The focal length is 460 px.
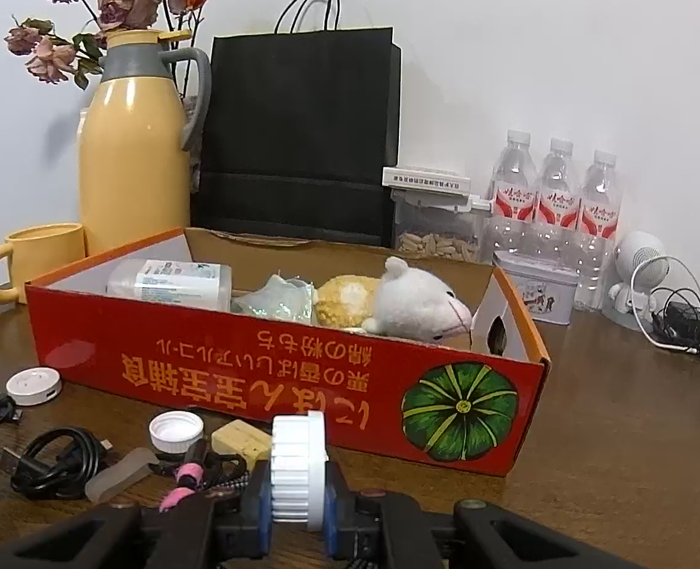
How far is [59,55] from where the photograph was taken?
0.481 m

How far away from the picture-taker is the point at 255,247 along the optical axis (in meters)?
0.461

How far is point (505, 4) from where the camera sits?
1.819 ft

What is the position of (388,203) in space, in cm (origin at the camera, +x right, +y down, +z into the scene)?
(4.7, -10.0, 55.6)

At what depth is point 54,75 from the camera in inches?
19.41

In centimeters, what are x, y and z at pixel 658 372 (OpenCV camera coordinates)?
(33.5, 7.7, 40.7)

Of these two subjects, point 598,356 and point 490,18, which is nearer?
point 598,356

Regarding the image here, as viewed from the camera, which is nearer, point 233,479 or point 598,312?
point 233,479

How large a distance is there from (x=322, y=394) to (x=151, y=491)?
100 mm

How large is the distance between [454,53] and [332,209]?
301 millimetres

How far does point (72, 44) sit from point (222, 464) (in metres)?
0.621

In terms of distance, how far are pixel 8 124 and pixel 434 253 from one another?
0.941 metres

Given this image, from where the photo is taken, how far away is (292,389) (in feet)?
0.775

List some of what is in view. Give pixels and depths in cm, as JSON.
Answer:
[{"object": "red cardboard box", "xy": [284, 375], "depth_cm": 23.4}, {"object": "white ribbed cap", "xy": [297, 470], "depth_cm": 11.4}]

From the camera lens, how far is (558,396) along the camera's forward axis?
0.334 m

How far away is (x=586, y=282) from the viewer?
0.583 metres

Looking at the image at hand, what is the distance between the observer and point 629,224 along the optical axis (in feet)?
1.936
